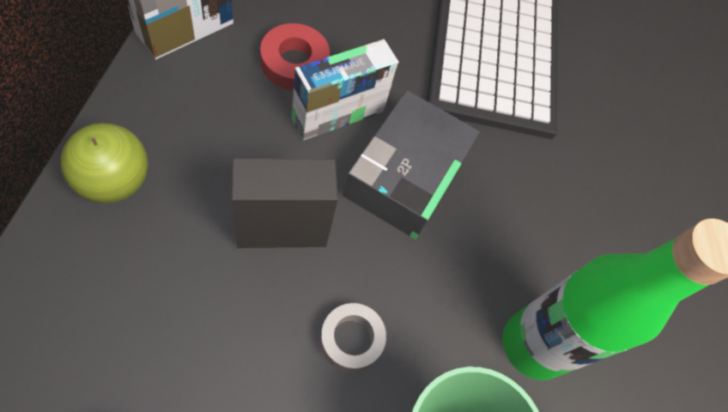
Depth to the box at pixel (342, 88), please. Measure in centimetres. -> 51.4 cm
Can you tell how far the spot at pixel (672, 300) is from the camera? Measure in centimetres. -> 33.9 cm
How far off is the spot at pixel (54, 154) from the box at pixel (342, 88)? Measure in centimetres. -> 25.5 cm
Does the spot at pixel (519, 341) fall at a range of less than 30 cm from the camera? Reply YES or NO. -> NO
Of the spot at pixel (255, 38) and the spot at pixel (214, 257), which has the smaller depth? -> the spot at pixel (214, 257)
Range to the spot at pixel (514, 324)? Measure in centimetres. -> 49.0 cm
